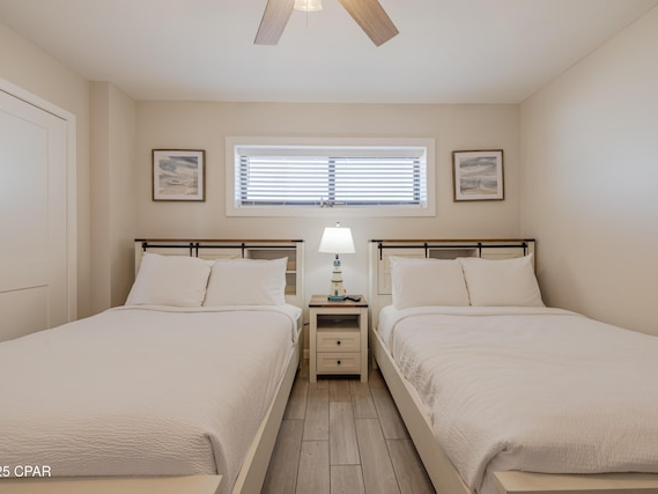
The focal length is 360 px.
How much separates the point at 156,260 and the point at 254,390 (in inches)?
73.7

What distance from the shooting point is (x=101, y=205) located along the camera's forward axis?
306cm

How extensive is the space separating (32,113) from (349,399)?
2990 millimetres

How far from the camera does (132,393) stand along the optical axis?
112cm

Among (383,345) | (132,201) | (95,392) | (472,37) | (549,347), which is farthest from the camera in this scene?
(132,201)

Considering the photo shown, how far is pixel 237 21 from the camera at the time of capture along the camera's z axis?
2189 mm

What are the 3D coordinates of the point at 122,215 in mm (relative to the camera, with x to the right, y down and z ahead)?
(-1854, -280, 3236)

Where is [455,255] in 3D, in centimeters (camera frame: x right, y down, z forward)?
(124, 8, 346)

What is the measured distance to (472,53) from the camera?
253cm

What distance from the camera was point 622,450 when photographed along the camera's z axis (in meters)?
0.95

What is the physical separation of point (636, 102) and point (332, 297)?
2489 mm

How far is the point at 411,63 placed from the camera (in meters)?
2.66

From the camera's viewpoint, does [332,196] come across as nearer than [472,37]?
No

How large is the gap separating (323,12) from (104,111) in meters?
2.11

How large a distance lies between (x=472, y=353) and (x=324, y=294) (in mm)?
1971

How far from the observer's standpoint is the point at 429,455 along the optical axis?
1508 mm

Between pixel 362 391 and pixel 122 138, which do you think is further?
pixel 122 138

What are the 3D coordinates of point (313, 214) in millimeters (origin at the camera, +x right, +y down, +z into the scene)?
(-142, -312, 3438)

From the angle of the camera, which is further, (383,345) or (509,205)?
(509,205)

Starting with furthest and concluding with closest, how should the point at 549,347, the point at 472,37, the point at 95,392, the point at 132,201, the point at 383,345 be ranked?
the point at 132,201
the point at 383,345
the point at 472,37
the point at 549,347
the point at 95,392

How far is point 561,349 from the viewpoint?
1.63 m

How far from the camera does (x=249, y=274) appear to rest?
2.86 metres

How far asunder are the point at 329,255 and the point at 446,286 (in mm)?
1151
